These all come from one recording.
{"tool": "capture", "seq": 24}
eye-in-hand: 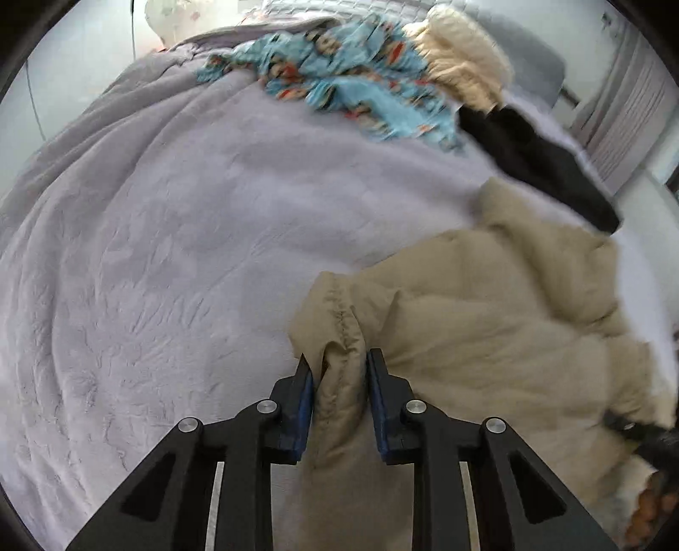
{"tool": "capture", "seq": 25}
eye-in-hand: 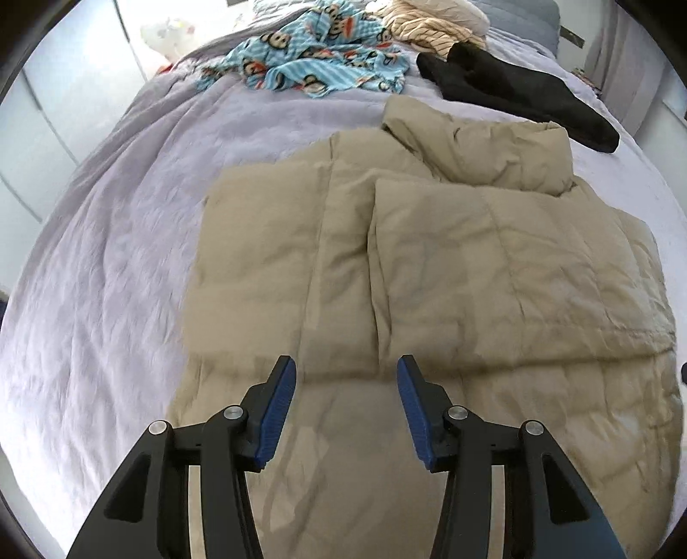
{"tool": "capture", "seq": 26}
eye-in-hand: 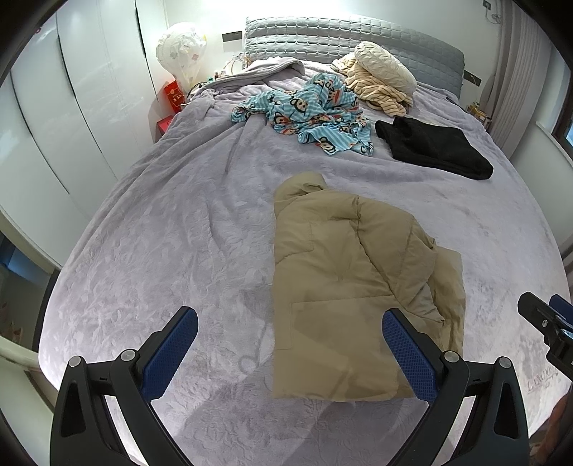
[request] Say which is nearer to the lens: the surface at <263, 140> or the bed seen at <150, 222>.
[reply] In the comparison between the surface at <263, 140> and the bed seen at <150, 222>, the closer to the camera is the bed seen at <150, 222>.
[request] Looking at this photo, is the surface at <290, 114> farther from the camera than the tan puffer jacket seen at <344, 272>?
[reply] Yep.
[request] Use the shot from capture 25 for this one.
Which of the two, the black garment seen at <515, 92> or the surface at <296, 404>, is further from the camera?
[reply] Between the surface at <296, 404> and the black garment seen at <515, 92>, the one that lies farther from the camera is the black garment seen at <515, 92>.
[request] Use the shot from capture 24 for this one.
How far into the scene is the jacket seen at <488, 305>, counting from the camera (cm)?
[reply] The estimated depth of the jacket seen at <488, 305> from the camera is 15.1 centimeters.
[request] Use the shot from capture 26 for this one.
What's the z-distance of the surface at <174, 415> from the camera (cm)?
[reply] Measured from the camera, the surface at <174, 415> is 24.3 centimeters away.
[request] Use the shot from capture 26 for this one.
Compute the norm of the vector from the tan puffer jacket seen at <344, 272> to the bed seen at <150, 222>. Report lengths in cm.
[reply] A straight line from the tan puffer jacket seen at <344, 272> to the bed seen at <150, 222> would be 44.7 centimeters long.
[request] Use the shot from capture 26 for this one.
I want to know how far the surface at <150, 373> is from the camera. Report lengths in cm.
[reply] Seen from the camera, the surface at <150, 373> lies at a depth of 6.2 centimeters.
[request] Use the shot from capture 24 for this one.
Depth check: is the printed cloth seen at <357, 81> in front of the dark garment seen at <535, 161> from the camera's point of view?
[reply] Yep.
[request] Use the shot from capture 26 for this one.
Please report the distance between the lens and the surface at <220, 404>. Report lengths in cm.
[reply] The estimated depth of the surface at <220, 404> from the camera is 26.7 centimeters.
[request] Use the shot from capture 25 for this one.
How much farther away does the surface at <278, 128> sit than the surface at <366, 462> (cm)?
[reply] Behind the surface at <366, 462>, at a greater camera distance, sits the surface at <278, 128>, by 17.3 centimeters.
